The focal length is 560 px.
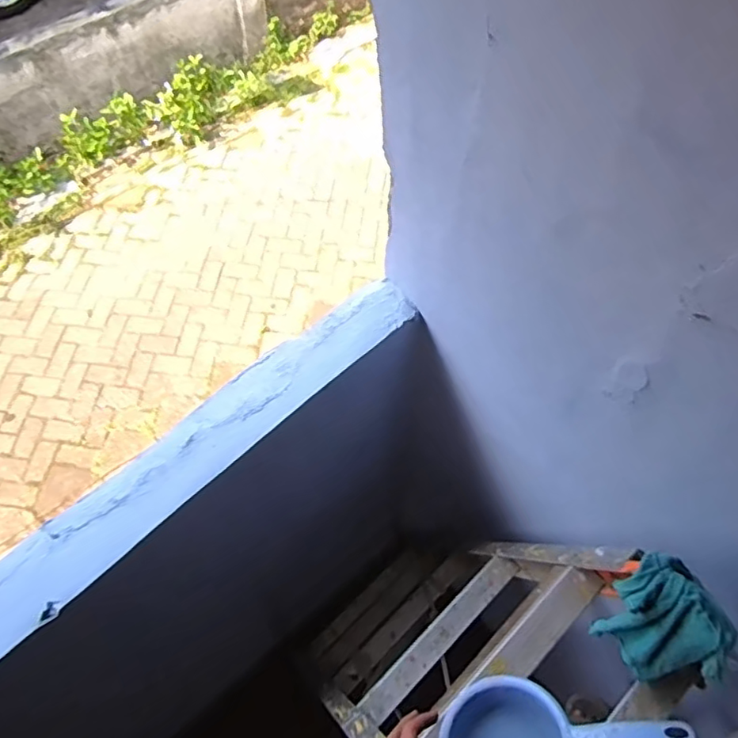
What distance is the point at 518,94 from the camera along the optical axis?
1.774ft

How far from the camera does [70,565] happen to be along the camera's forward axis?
92.8 centimetres

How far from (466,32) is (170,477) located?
79.0 centimetres

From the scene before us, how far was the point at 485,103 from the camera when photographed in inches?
22.91

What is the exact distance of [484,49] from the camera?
534 millimetres

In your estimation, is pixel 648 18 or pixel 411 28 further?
pixel 411 28

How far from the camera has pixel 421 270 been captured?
908 millimetres

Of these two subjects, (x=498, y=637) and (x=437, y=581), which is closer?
(x=498, y=637)

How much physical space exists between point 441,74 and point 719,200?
31.3cm

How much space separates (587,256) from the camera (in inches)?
23.70

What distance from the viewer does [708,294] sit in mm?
517

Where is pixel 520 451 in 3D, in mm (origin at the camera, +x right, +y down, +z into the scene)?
(278, 151, 1033)

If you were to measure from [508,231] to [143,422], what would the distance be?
2.434 meters

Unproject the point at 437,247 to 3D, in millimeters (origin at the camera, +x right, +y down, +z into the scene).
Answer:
(102, -181, 830)

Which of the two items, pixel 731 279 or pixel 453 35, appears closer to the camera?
pixel 731 279

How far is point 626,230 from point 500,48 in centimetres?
21.2

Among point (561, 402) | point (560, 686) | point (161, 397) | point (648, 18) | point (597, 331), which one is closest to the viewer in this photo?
point (648, 18)

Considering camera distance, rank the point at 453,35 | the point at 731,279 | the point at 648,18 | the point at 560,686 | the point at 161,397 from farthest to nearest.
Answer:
the point at 161,397
the point at 560,686
the point at 453,35
the point at 731,279
the point at 648,18

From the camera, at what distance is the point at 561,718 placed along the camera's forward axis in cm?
62.3

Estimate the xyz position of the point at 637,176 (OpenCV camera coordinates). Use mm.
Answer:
(240, -172, 496)

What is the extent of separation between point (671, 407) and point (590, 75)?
38.7 cm

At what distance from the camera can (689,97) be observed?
422mm

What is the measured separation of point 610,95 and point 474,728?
0.675 m
